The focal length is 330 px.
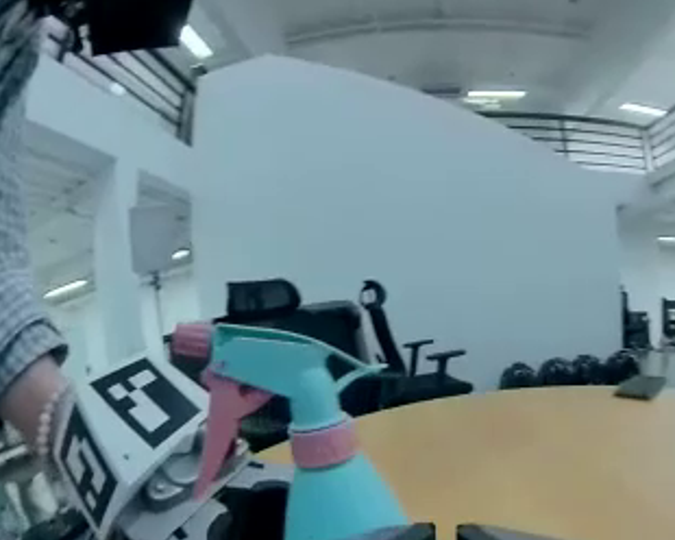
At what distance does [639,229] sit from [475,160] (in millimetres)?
3468

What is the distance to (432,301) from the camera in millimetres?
2659

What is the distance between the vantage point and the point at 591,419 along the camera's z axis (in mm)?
388

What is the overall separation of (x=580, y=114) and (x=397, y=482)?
590.8 cm

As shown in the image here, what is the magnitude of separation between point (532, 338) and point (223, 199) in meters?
3.038

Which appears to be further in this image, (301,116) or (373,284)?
(301,116)

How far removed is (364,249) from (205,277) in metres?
1.420

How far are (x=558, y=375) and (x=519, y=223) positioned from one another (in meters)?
1.440

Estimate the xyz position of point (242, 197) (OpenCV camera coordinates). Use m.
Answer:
(-0.841, -0.654, 3.110)

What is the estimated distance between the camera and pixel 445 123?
2976 millimetres

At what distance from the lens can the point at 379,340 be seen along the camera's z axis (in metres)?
2.060

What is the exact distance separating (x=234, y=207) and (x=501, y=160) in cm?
241.9

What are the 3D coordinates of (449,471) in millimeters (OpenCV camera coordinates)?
(126, 241, 328)

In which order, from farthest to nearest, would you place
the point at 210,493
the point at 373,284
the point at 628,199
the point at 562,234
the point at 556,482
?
the point at 628,199 > the point at 562,234 > the point at 373,284 > the point at 556,482 > the point at 210,493

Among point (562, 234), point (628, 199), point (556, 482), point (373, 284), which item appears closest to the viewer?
point (556, 482)

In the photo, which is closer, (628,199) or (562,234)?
(562,234)

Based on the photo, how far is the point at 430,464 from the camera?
35.8cm

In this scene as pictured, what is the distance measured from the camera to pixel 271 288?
1.645 metres

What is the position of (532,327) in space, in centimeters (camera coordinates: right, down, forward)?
(168.5, 44.0, 251.4)

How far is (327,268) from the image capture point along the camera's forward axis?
2.835 metres

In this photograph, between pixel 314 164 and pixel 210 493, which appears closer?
pixel 210 493

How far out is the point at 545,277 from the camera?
258.1 cm

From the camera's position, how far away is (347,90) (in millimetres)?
3169
